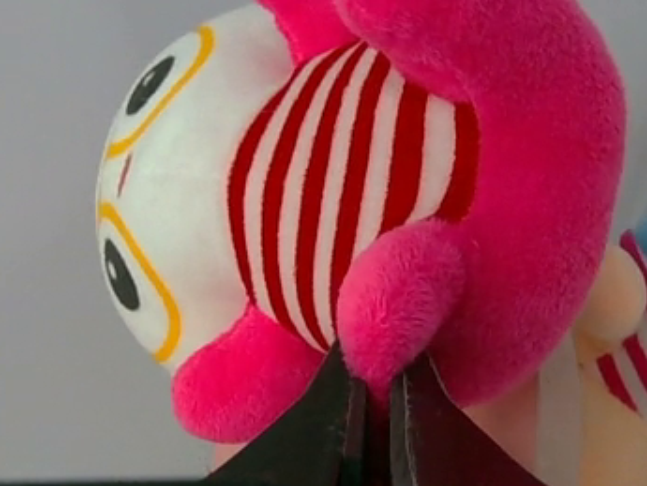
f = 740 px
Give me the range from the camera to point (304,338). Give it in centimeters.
It's 15.7 centimeters away.
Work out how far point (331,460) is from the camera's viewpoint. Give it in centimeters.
That's 8.2 centimeters.
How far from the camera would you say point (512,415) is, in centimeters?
Roughly 16.4 centimeters from the viewpoint.
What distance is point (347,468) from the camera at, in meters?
0.081 meters.
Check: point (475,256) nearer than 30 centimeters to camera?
Yes.
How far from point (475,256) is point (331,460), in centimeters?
My estimate is 5.5 centimeters.
